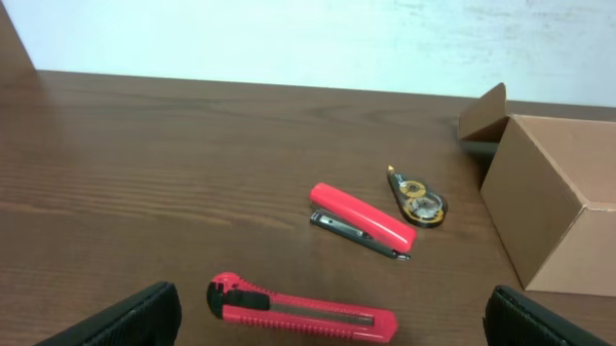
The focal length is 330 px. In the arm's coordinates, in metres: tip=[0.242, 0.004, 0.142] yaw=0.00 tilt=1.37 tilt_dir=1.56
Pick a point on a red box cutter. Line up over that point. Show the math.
Red box cutter: at (242, 303)
Spot straight below the gripper: below the picture
Error right in the picture ≈ -0.058 m
Error up in the picture ≈ 0.087 m
Picture right, in the arm's axes = (cos(yaw), sin(yaw)) = (cos(0.00), sin(0.00)) = (1.000, 0.000)
Picture up, in the arm's axes = (-sin(yaw), cos(yaw)) = (0.000, 1.000)
Move = error right × picture right + error up × picture up = -0.058 × (1.000, 0.000) + 0.087 × (0.000, 1.000) = (-0.058, 0.087) m
Target = tip + move = (0.242, 0.004) + (-0.058, 0.087) = (0.184, 0.091) m
Distance to move = √((-0.058)² + 0.087²) = 0.105 m
Lined up to begin with (within 0.02 m)? 0.105 ≥ 0.02, so no
